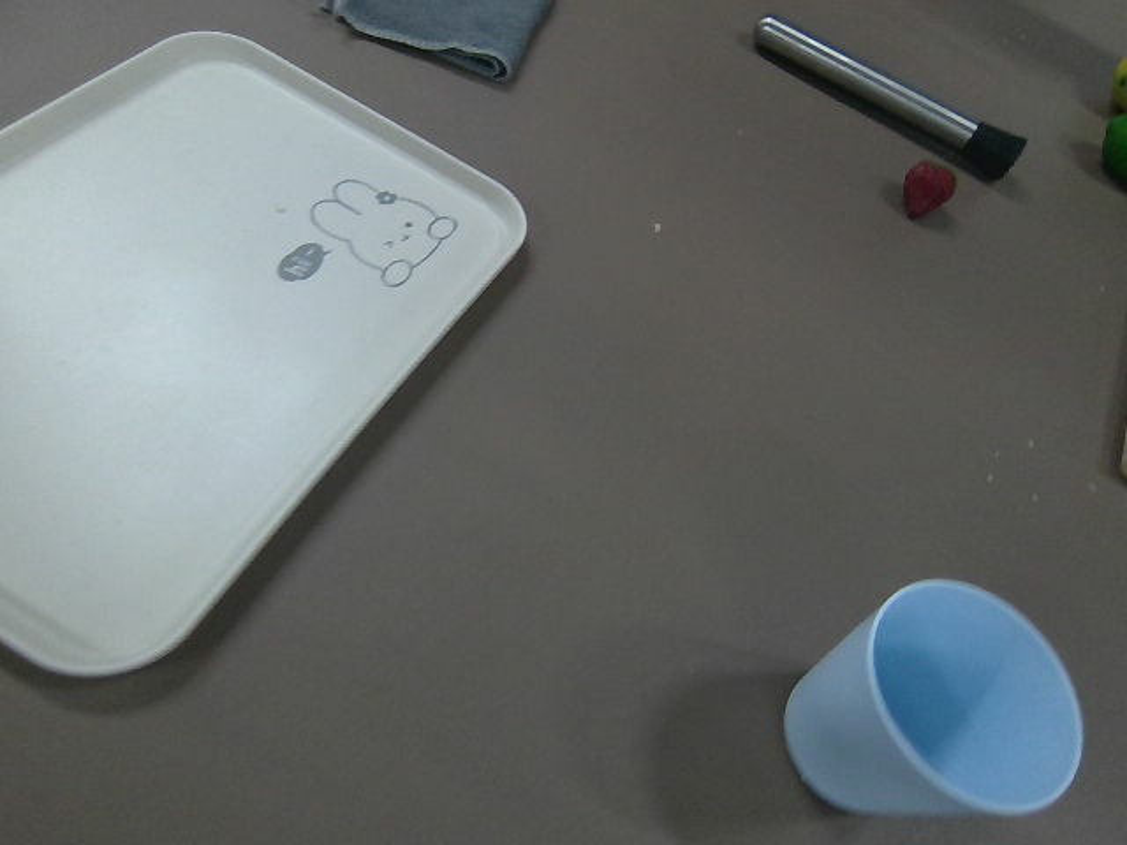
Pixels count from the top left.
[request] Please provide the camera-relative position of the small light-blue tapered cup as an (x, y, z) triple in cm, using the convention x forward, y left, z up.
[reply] (31.8, -14.6, -11.1)
